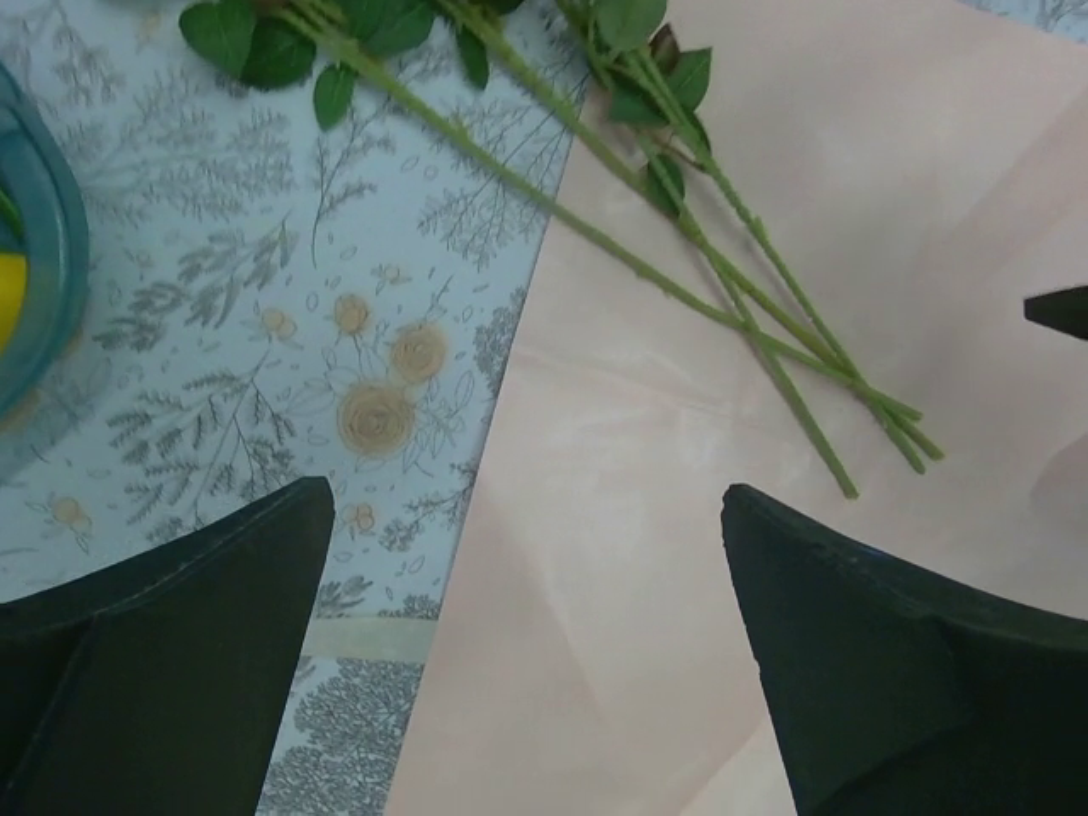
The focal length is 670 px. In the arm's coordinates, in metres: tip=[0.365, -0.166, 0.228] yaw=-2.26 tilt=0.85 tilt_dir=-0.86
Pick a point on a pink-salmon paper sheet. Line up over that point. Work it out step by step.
Pink-salmon paper sheet: at (905, 140)
Spot straight below the gripper: (455, 429)
Error right in the image ≈ 0.258 m
Error up in the image ≈ 0.166 m
Image right, in the arm's axes = (cos(yaw), sin(yaw)) = (cos(-2.26), sin(-2.26)) = (-0.636, -0.772)
Image up, in the arm's axes = (-sin(yaw), cos(yaw)) = (0.772, -0.636)
Move = error right · image right + error up · image up = 0.258 · (-0.636, -0.772) + 0.166 · (0.772, -0.636) = (-0.036, -0.305) m
Goal = tip + move = (0.365, -0.166) + (-0.036, -0.305) = (0.329, -0.471) m
Length of the move = √((-0.036)² + (-0.305)²) = 0.307 m
Lined up before moving (within 0.02 m)? 0.307 ≥ 0.02, so no
